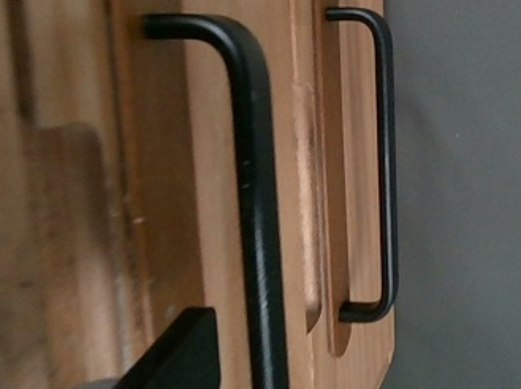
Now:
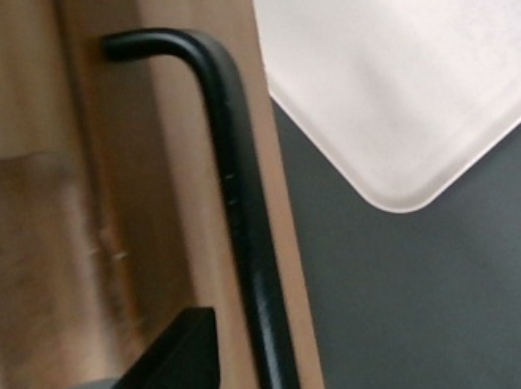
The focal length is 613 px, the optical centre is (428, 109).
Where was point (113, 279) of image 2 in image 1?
moved
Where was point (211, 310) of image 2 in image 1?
on the gripper
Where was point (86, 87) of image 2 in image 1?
moved
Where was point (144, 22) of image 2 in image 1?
moved
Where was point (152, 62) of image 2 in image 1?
moved
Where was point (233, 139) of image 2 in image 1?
moved
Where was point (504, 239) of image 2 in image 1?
out of view
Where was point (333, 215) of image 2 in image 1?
out of view
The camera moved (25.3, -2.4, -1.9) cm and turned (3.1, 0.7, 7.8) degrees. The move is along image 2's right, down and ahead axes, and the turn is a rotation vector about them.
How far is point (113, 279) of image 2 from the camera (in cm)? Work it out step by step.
In image 1: it moved, so can't triangulate
Depth by eye ≈ 15.0 cm
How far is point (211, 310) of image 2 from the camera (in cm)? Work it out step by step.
In image 1: it moves with the camera, so can't triangulate
Depth by eye ≈ 13.8 cm
